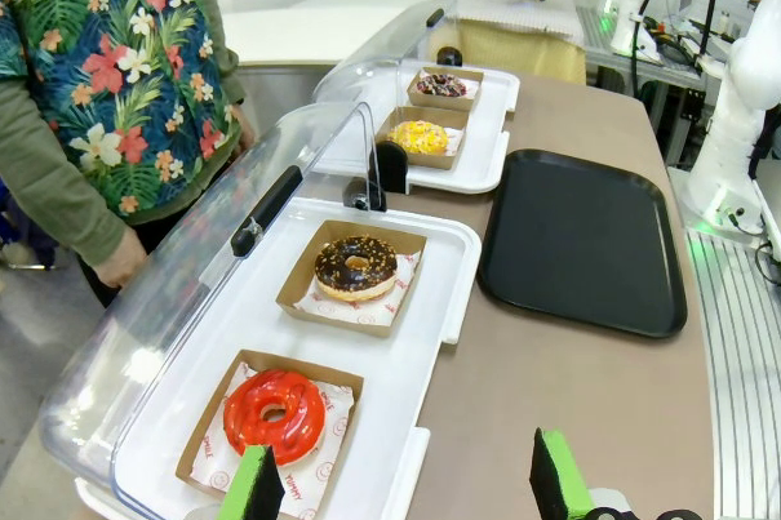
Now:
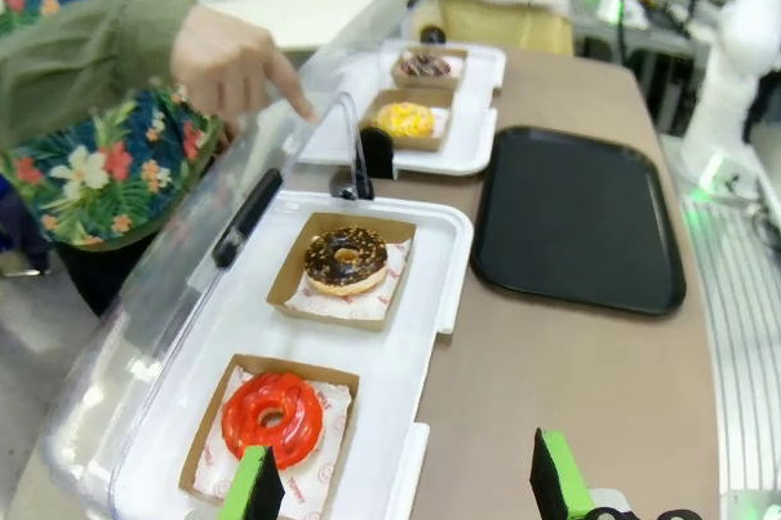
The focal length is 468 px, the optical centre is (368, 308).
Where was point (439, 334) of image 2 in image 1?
[444, 344]
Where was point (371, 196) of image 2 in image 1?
[383, 208]
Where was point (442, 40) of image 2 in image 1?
[458, 63]
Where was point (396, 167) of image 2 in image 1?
[409, 182]
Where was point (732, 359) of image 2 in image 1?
[729, 389]
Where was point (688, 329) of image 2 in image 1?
[688, 354]
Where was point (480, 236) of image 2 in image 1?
[488, 253]
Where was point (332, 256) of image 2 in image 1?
[343, 262]
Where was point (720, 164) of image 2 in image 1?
[726, 197]
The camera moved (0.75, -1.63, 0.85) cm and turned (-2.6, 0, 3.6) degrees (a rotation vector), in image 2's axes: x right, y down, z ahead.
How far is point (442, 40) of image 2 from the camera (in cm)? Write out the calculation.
Match in image 1: (458, 63)
Lens distortion: too large to triangulate
Estimated depth ≈ 86.1 cm
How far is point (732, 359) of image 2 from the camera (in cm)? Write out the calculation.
Match in image 1: (729, 389)
Lens distortion: too large to triangulate
Estimated depth ≈ 54.5 cm
